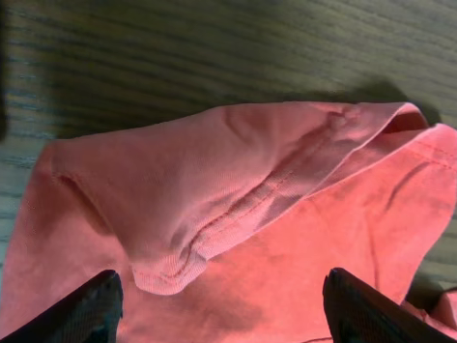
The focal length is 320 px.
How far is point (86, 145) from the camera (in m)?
0.11
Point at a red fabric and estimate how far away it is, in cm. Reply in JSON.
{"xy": [235, 198], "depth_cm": 13.2}
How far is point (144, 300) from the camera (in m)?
0.14
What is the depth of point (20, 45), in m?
0.11
